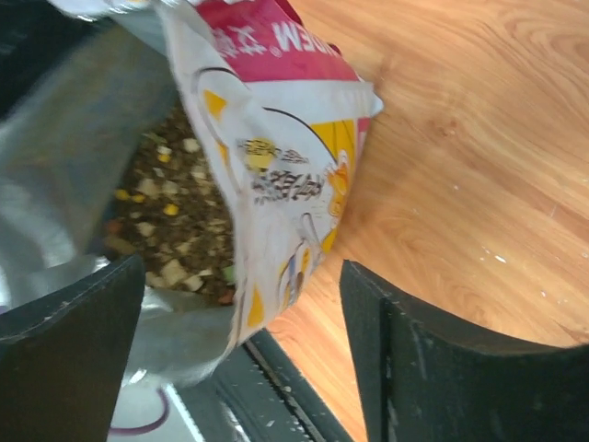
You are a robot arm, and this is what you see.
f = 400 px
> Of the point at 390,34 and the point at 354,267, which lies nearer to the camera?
The point at 354,267.
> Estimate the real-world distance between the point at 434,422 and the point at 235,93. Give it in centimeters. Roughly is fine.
~16 centimetres.
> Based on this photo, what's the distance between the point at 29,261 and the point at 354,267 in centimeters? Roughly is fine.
~19 centimetres.
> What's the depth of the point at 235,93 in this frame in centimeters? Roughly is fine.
~19 centimetres.
